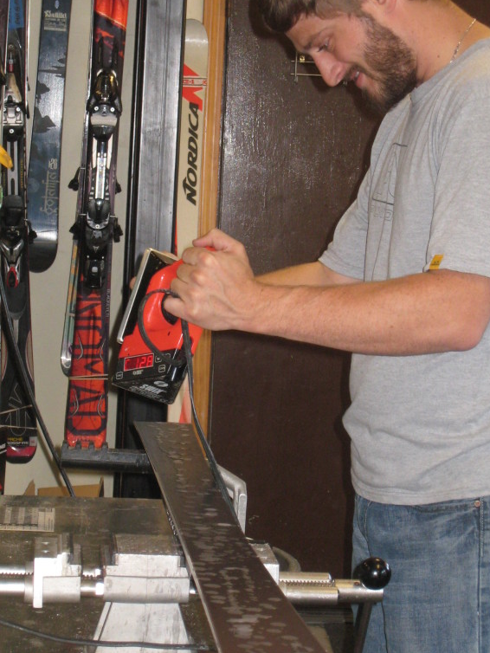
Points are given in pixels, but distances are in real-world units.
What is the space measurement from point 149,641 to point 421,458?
0.55m

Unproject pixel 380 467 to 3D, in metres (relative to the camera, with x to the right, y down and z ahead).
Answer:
(0.21, 0.22, 1.31)

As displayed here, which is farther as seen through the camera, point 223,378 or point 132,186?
point 223,378

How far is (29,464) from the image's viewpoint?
3117 millimetres

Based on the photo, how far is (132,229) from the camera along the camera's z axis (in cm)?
249

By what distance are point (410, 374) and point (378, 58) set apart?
55 cm

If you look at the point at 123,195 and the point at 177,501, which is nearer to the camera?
the point at 177,501

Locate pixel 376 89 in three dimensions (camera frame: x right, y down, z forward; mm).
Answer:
(232, -418, 1459)

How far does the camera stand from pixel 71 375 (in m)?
2.94

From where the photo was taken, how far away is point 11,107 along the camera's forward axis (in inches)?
108

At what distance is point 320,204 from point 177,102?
766 millimetres

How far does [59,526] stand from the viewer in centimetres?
125

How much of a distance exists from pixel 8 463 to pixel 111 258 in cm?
81

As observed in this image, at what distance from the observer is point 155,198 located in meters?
2.46

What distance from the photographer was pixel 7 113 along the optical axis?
2748 millimetres

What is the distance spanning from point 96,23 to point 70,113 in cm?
35

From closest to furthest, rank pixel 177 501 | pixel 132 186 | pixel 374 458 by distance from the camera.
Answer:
pixel 177 501
pixel 374 458
pixel 132 186

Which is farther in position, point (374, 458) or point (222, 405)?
point (222, 405)

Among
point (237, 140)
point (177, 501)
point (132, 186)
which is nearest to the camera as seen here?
point (177, 501)

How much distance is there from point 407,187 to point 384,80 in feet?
0.79

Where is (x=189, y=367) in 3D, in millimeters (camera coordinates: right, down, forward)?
(-91, 67, 1357)

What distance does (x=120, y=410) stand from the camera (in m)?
2.65

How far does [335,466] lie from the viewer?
3.09 metres
